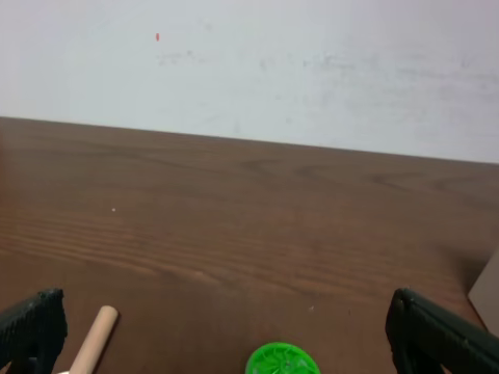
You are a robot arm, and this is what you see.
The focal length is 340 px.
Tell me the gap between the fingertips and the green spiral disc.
Looks like 16.7 centimetres.
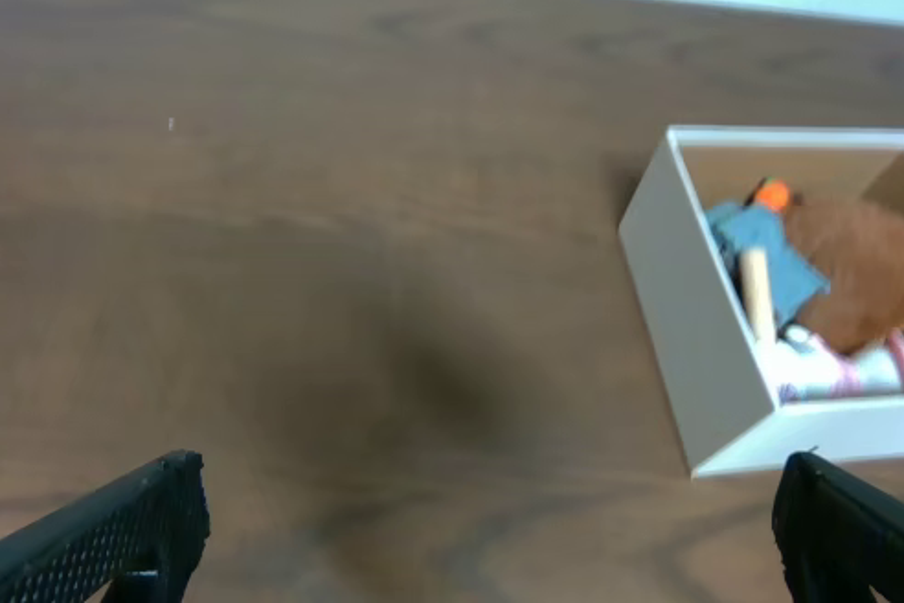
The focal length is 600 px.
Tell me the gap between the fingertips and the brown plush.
Looks like 35.3 centimetres.
